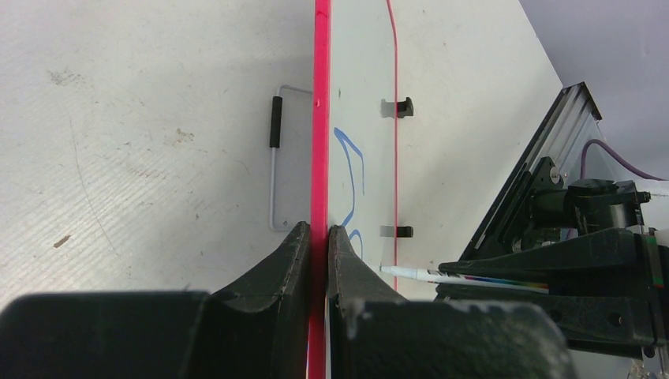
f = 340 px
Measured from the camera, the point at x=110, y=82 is 28.2 cm away.
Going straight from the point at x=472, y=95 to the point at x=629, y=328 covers 39.6 cm.
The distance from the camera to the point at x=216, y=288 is 31.4 cm.
